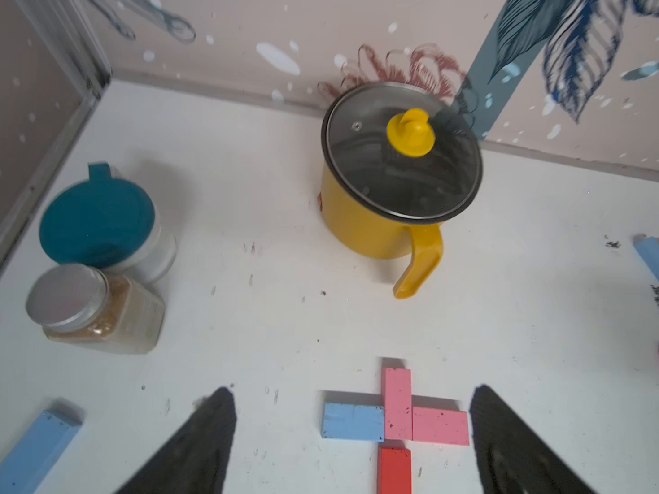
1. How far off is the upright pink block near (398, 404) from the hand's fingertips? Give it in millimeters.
About 246 mm straight-line.
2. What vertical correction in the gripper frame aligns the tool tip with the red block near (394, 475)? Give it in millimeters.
The TCP, moving up or down in gripper coordinates to center on the red block near (394, 475), needs to go 230 mm down.
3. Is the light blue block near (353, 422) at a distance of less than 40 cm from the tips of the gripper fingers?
yes
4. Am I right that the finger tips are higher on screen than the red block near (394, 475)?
Yes.
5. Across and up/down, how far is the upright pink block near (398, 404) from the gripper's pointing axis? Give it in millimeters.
You'd move 48 mm right and 199 mm down.
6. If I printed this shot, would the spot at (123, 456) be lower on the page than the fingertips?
Yes.
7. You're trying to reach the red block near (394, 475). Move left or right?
From what I can see, right.
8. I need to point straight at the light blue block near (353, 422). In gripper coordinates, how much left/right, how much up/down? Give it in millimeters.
The gripper should go 3 mm right and 200 mm down.
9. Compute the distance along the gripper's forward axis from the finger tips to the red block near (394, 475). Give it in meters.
Estimated 0.091 m.
